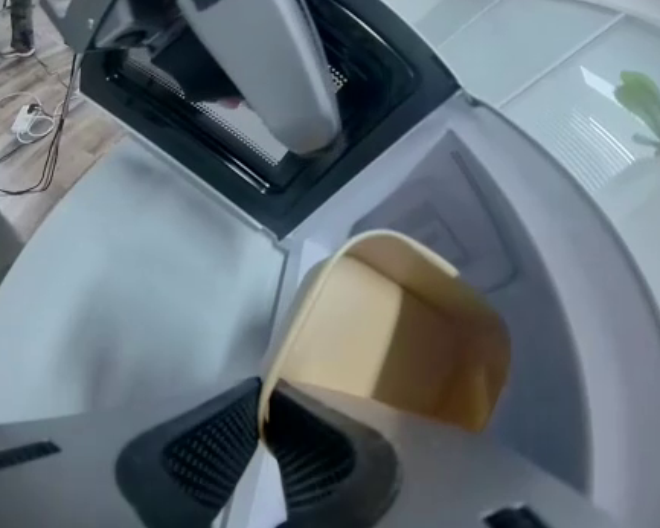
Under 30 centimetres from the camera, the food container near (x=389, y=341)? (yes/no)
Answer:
yes
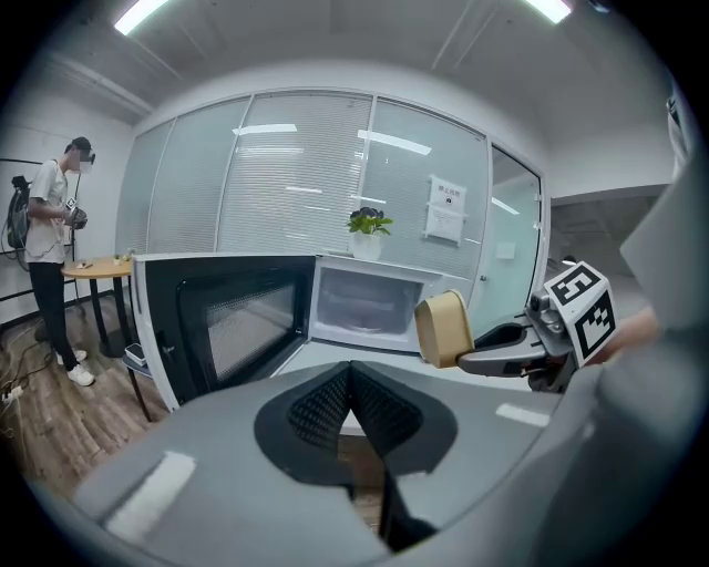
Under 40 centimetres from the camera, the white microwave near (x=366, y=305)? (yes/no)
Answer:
no
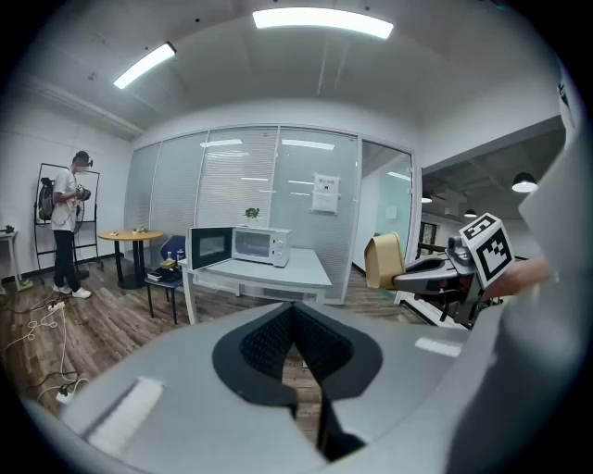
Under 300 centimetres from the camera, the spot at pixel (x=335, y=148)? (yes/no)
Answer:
yes
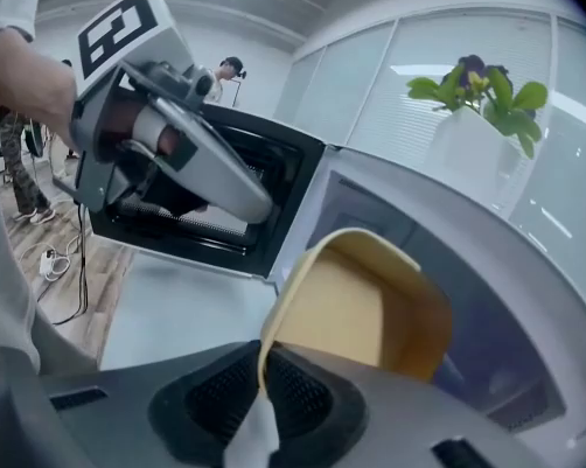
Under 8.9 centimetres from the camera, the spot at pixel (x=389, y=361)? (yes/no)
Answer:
no
